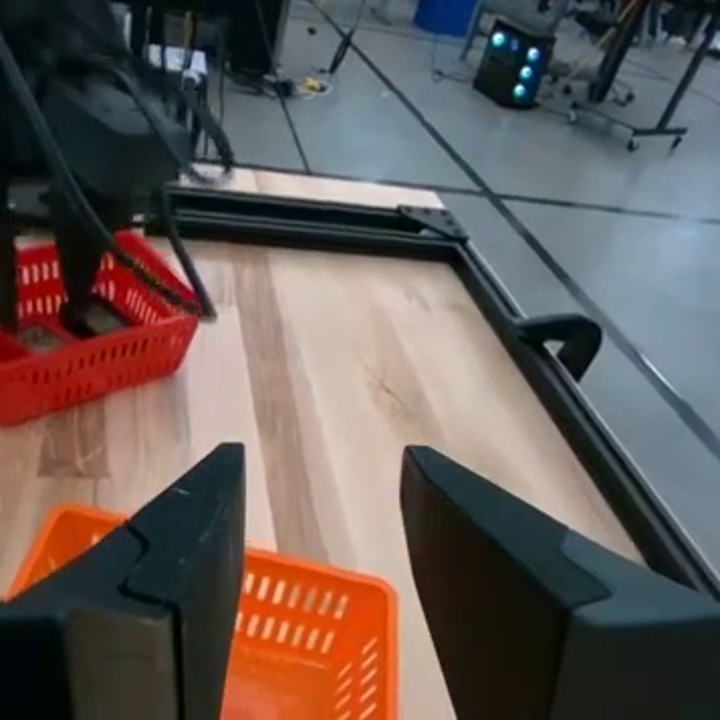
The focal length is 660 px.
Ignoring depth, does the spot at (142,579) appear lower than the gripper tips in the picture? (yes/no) Yes.
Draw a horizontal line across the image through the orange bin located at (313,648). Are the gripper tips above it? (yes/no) Yes.
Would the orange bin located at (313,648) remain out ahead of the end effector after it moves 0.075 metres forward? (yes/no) Yes.
